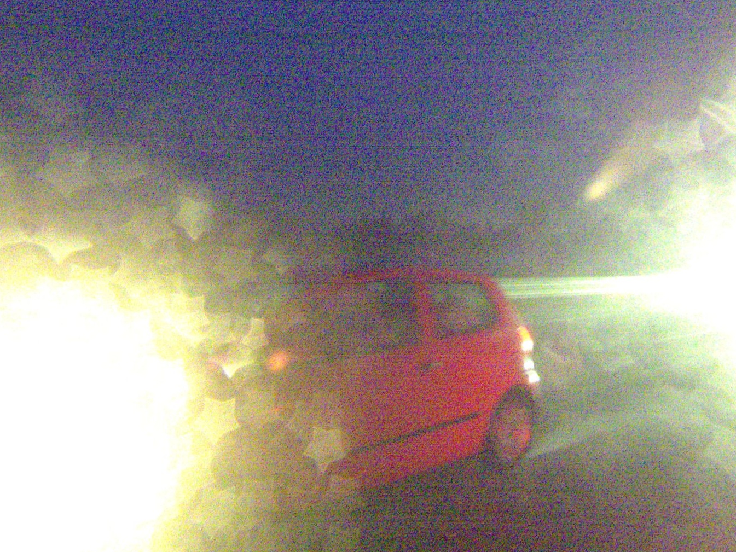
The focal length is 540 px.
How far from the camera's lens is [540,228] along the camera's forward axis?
122cm

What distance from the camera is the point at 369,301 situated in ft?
10.9

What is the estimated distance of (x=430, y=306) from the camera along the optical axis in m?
3.91

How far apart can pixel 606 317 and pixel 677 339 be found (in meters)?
4.77

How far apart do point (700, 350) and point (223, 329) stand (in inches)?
352

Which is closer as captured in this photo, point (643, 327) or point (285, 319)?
point (285, 319)

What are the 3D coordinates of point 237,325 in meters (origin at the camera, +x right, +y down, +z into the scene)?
(-0.98, 0.35, 4.18)

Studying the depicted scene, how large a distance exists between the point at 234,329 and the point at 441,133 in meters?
2.55

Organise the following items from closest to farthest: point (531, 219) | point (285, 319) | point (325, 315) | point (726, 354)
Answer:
1. point (531, 219)
2. point (325, 315)
3. point (285, 319)
4. point (726, 354)

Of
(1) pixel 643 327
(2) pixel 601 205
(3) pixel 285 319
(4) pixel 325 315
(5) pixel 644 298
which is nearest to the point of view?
(2) pixel 601 205

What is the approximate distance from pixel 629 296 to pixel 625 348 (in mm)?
16290

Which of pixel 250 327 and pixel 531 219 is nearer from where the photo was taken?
pixel 531 219

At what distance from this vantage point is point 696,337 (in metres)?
11.1

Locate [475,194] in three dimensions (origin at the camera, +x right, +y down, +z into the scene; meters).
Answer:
(0.53, -0.39, 2.64)

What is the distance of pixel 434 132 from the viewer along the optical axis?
2276 mm

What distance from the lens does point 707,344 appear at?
10082 mm

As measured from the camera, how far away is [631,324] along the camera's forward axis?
1359 centimetres

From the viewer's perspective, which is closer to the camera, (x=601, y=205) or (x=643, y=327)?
(x=601, y=205)

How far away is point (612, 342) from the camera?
34.4 feet

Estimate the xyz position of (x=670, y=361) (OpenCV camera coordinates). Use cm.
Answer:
(474, 129, 829)

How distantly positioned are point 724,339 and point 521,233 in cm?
1186

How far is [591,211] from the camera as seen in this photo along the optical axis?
1.04 m

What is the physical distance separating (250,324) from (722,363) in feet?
25.1
